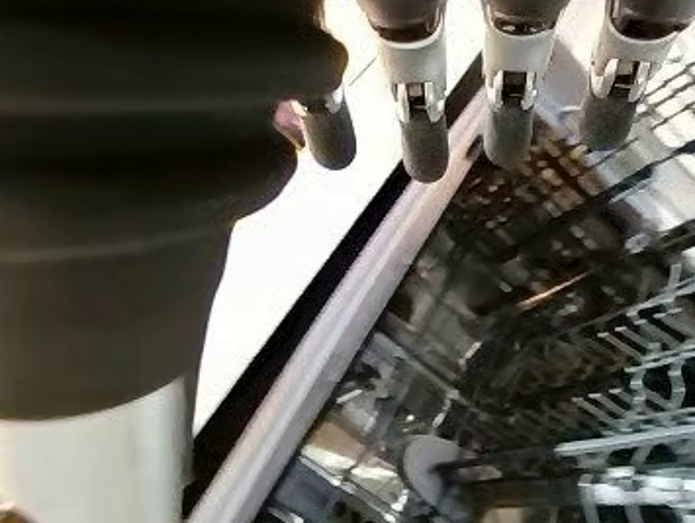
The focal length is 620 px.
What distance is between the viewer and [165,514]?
8.7 cm

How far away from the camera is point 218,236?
66 millimetres

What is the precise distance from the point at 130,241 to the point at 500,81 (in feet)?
0.426

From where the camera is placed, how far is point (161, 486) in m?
0.083

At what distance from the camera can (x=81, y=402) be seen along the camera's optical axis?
69 millimetres

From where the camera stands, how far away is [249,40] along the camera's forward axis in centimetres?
6.0

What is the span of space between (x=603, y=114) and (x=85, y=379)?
0.476 ft

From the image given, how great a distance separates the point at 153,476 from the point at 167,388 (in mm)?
15

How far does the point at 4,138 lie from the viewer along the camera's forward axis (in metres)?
0.053

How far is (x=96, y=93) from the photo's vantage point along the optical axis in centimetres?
5.2

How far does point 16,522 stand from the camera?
0.251ft

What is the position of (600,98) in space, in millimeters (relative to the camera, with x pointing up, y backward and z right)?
(42, -159, 66)

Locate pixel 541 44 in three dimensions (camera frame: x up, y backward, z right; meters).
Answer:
(0.052, -0.149, 0.047)

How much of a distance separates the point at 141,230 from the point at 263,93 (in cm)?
1.8

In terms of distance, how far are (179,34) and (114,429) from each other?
0.144 feet

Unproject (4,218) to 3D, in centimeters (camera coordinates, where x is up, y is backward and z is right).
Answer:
(0.3, -5.4, -2.7)

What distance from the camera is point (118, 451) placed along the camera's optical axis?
0.076m
